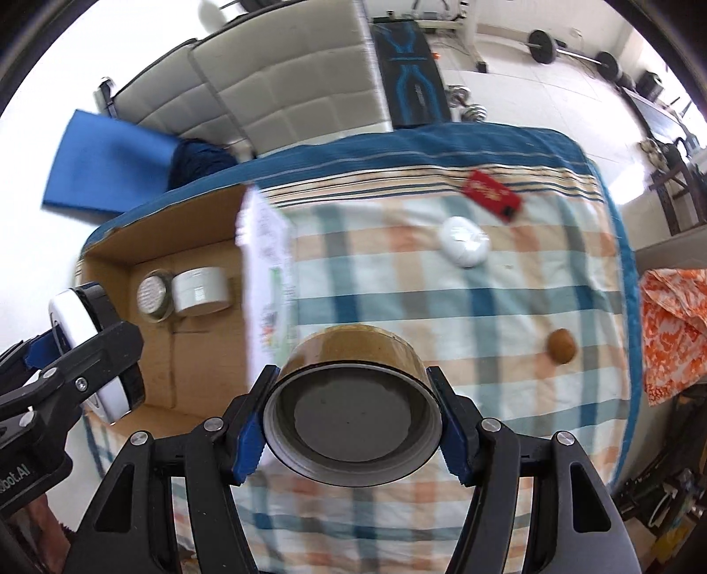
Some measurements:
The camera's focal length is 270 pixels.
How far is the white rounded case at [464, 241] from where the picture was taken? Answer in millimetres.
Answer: The white rounded case at [464, 241] sits about 260 mm away.
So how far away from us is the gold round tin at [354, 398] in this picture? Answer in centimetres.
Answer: About 8.5 cm.
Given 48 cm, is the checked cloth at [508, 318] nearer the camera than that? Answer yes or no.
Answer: Yes.
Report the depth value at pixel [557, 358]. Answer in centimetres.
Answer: 23.2 cm.
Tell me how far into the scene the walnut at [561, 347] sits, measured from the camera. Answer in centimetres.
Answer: Somewhere near 22.5 cm.
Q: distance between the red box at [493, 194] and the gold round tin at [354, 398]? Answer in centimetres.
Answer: Around 28.3 cm, point to point.
